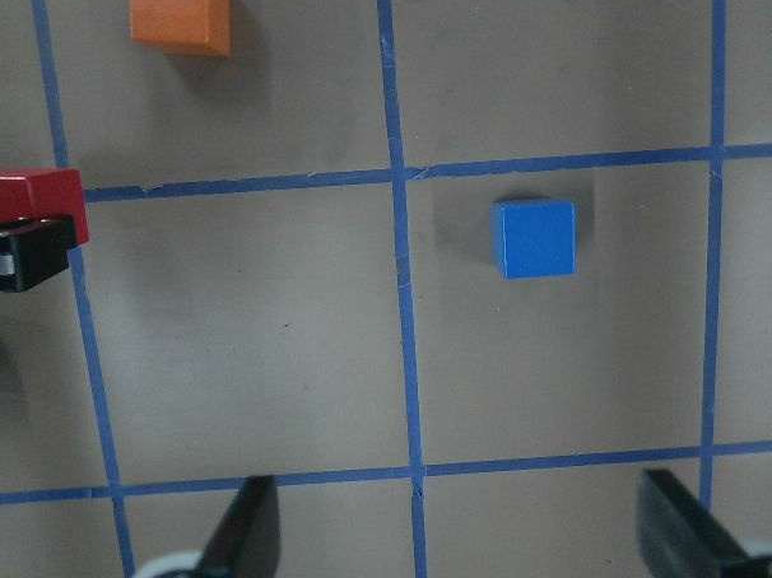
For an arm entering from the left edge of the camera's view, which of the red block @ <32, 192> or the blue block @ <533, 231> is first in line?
the red block

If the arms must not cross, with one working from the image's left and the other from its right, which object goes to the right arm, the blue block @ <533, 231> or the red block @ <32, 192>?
the blue block

